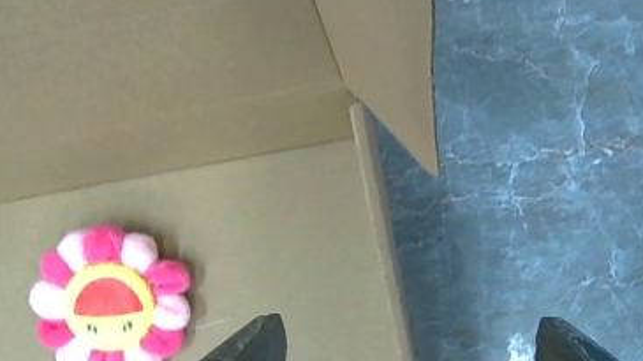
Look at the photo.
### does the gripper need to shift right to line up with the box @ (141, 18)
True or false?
False

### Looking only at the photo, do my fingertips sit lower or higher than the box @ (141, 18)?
In the photo, the fingertips appear lower than the box @ (141, 18).

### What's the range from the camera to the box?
It's 7.4 inches away.

